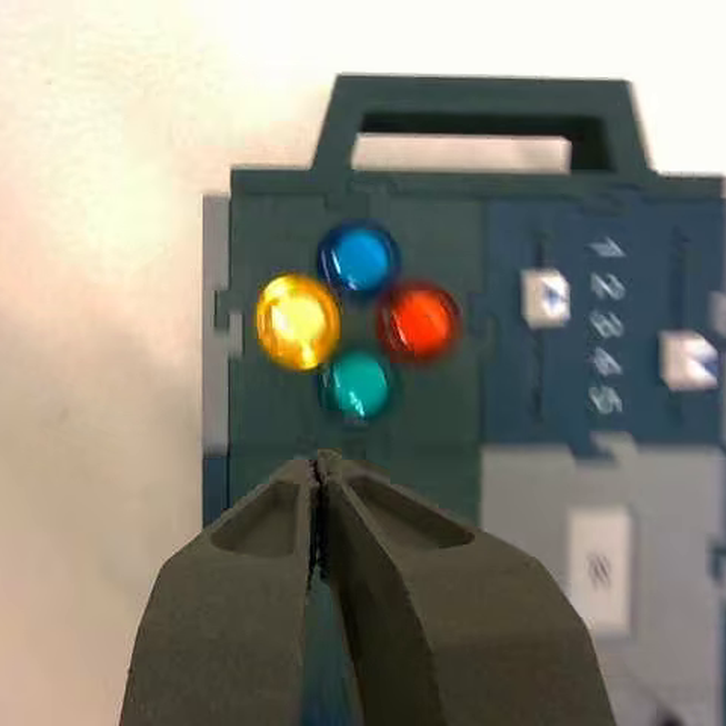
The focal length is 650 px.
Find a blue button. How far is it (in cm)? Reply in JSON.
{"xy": [359, 250], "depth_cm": 24.5}
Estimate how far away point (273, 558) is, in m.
0.086
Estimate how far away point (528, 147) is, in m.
0.341
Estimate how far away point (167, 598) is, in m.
0.075
